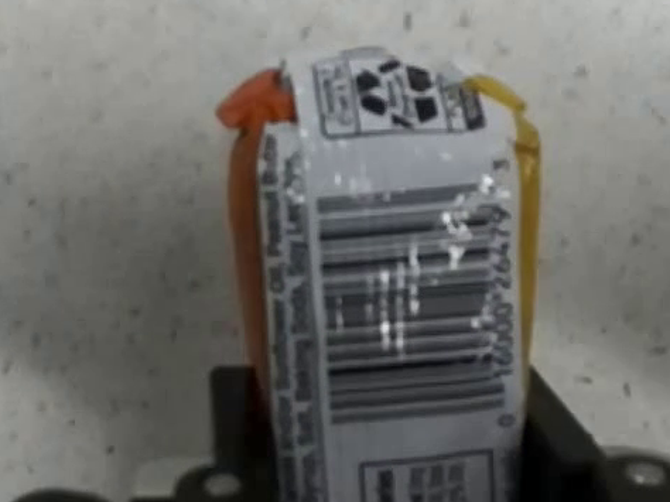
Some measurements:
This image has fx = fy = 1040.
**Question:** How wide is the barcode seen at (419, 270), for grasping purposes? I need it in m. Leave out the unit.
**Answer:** 0.026

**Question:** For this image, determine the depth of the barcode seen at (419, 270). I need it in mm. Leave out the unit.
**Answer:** 142

